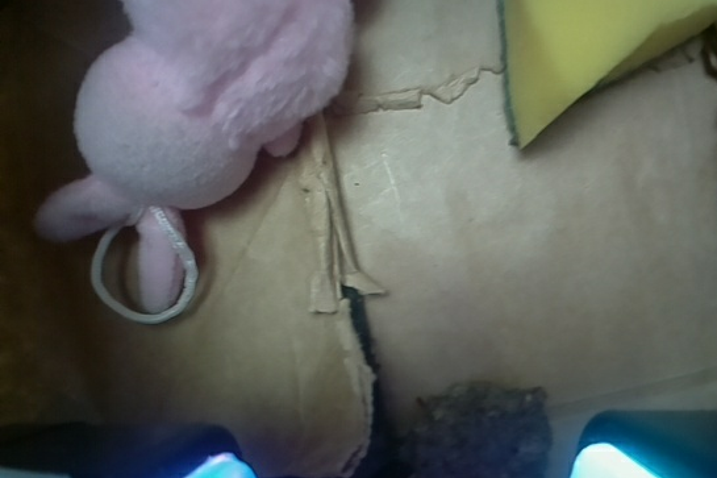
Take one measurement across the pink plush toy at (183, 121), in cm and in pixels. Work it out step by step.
True size ≈ 4.5 cm
Endpoints: (79, 89), (289, 155)
Size in pixels = sqrt((289 - 79)^2 + (155 - 89)^2) = 220 px
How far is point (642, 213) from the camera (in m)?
0.114
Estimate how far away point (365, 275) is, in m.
0.114
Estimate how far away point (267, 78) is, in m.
0.081
